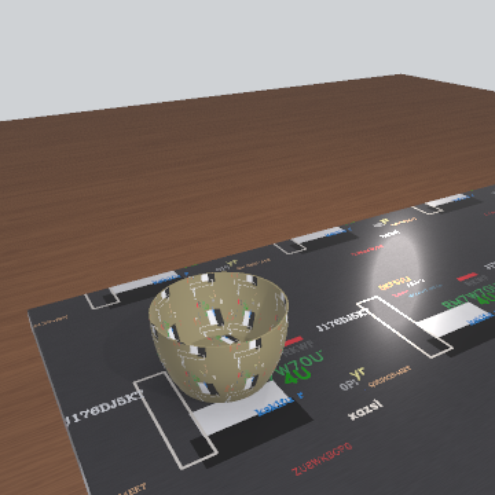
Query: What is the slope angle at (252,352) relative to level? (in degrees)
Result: 87
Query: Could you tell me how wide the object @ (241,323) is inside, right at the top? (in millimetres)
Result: 134
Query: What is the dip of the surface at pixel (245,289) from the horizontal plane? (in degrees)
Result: 86
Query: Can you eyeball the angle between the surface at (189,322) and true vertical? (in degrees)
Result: 16
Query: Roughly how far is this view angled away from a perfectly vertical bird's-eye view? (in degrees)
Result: 64
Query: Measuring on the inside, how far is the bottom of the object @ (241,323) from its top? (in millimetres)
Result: 73
